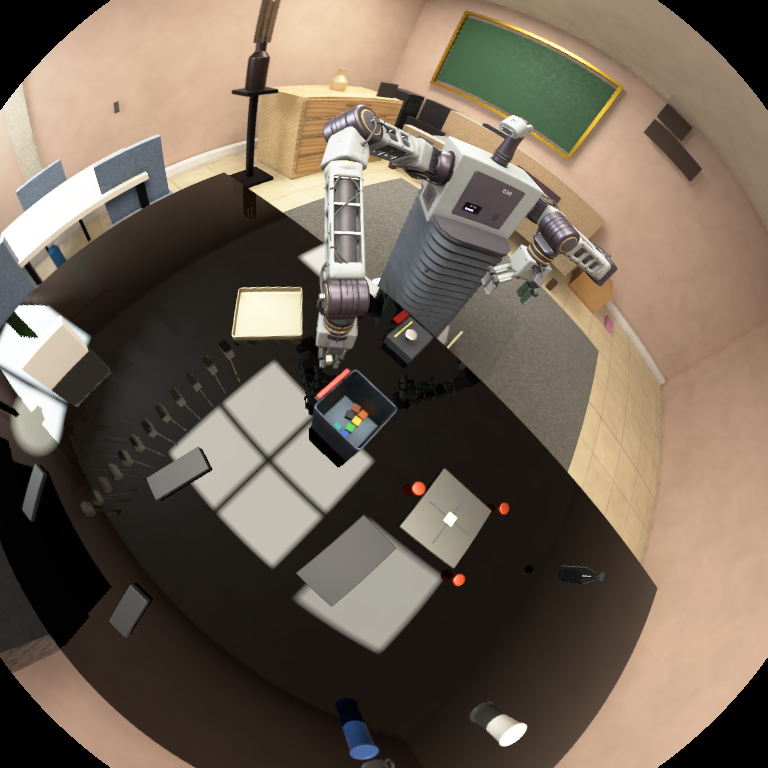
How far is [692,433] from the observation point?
80.00 inches

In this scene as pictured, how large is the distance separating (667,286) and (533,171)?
96.14 inches

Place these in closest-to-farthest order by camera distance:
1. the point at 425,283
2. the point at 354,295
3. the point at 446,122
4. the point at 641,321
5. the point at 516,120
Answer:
the point at 354,295
the point at 516,120
the point at 425,283
the point at 446,122
the point at 641,321

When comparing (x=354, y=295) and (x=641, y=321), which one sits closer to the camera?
(x=354, y=295)

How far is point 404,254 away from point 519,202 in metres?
0.544

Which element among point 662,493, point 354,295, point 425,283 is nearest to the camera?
point 354,295

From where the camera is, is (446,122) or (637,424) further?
(446,122)

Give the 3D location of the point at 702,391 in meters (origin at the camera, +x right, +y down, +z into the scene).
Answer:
(4.444, 0.105, 2.145)

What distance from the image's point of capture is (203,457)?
0.559 metres

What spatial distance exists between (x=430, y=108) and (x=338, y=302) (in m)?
4.600

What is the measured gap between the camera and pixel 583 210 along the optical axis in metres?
2.444

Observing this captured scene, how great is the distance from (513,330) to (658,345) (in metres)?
3.261

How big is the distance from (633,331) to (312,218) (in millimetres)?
4572

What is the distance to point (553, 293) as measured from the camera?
2736 millimetres

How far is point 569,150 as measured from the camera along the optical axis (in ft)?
7.173

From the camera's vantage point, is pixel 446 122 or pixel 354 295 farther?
pixel 446 122

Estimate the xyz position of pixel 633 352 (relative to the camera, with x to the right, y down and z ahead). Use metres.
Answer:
(3.718, -0.469, 3.066)

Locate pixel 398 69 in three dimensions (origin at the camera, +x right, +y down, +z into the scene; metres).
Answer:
(0.230, -4.991, 2.493)

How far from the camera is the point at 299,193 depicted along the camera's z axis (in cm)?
218.4

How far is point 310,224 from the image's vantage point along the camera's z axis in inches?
78.98

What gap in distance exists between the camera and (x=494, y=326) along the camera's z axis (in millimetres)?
2105

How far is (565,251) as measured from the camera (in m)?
0.480

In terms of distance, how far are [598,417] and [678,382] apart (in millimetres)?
2651
